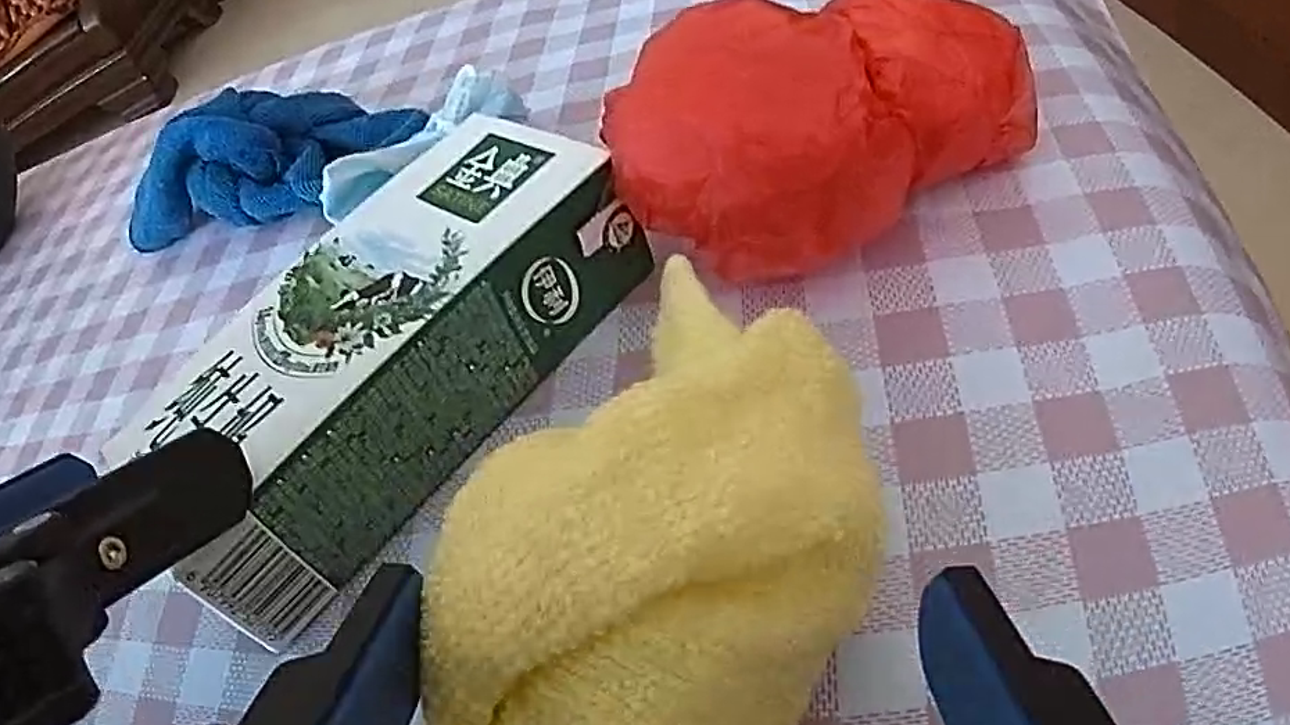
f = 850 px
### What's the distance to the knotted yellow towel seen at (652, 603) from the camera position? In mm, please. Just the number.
102

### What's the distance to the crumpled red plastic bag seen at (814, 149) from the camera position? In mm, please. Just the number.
170

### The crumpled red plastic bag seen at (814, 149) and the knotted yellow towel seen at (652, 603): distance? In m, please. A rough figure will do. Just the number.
0.10

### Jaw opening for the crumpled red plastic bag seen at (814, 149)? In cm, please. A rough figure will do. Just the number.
6

